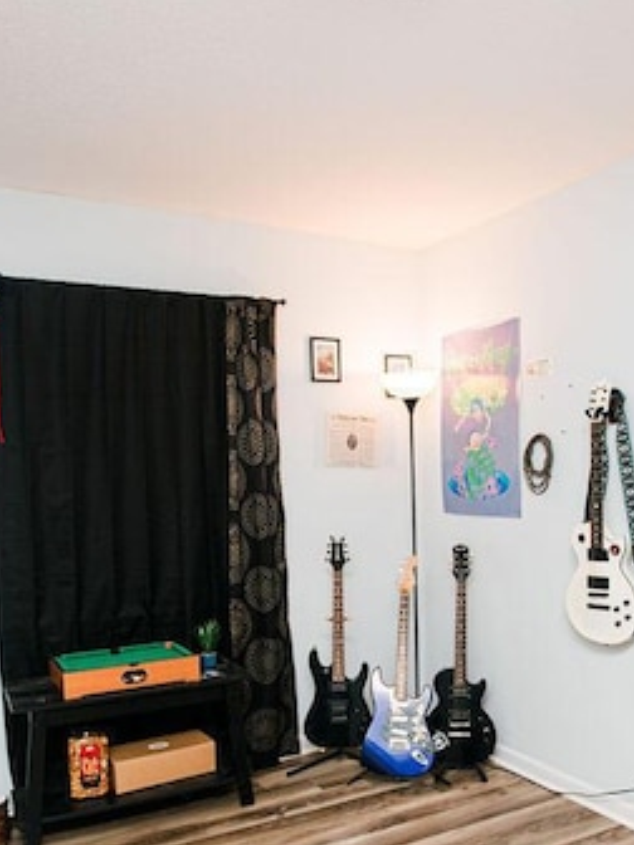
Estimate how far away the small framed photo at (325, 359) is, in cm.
349.2
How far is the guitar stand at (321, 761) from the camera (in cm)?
342.4
